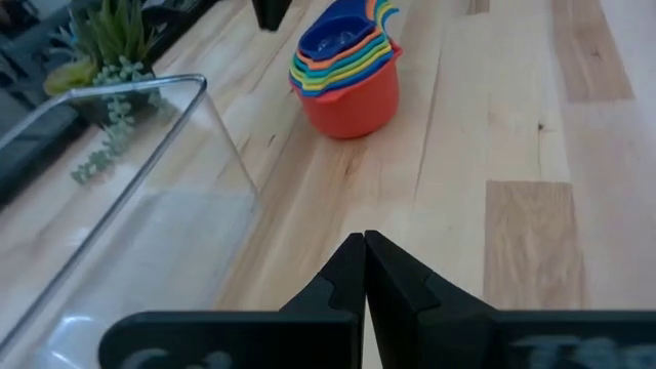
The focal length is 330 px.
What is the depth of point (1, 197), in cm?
36.8
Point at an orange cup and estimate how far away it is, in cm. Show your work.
Location: (352, 111)
Edge pixels: (309, 119), (397, 79)
Apparent span = sqrt((397 - 309)^2 + (119 - 79)^2) = 97 px
Physical span ≈ 7.3 cm
Depth = focal length * physical span / apparent span = 330 * 7.3 / 97 = 24.8 cm
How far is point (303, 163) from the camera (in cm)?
26.9
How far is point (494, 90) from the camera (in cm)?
25.9
